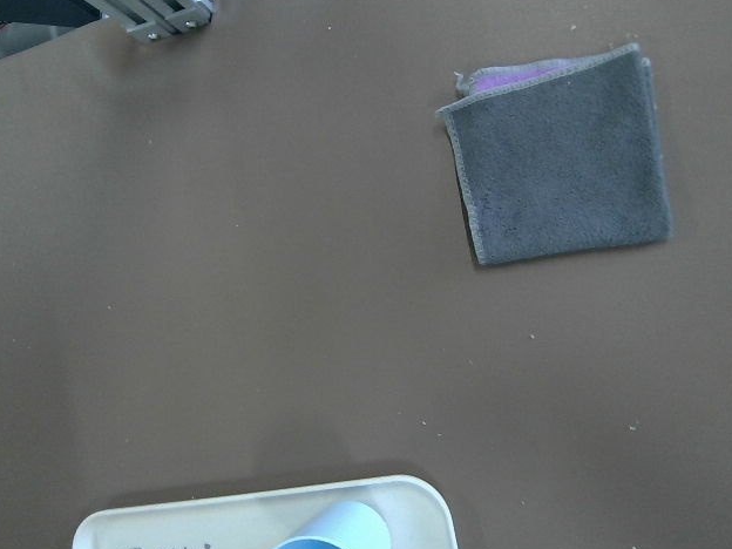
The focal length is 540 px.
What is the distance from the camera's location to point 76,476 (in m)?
0.449

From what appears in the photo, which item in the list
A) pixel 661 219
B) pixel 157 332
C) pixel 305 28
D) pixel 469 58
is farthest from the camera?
pixel 157 332

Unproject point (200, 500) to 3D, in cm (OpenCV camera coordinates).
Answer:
(-12.7, 17.3, 41.7)

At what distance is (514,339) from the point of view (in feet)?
1.201

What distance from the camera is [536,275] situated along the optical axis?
36.4 cm

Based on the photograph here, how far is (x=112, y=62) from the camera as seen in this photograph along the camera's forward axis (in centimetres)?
44.8

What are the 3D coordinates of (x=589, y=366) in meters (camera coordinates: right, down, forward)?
(0.146, 0.060, 0.354)

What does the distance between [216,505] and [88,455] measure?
0.120m

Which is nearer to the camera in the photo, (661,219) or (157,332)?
(661,219)

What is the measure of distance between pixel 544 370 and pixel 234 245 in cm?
24.4

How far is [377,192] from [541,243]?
0.119 m

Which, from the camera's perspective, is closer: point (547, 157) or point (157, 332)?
point (547, 157)

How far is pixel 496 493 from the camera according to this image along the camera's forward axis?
36.7 cm

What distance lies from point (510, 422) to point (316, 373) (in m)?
0.141

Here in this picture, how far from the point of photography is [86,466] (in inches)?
17.59

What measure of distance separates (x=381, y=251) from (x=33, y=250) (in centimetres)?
30.3

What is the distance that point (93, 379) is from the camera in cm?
44.7

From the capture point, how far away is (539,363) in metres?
0.362

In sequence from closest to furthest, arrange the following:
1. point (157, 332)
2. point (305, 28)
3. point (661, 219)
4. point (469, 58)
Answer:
point (661, 219) < point (469, 58) < point (305, 28) < point (157, 332)

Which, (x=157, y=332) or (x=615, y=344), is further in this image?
(x=157, y=332)

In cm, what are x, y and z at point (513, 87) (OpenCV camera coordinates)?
(9.8, -12.5, 36.1)

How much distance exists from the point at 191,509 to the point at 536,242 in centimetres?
32.6

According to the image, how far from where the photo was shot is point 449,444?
14.79 inches
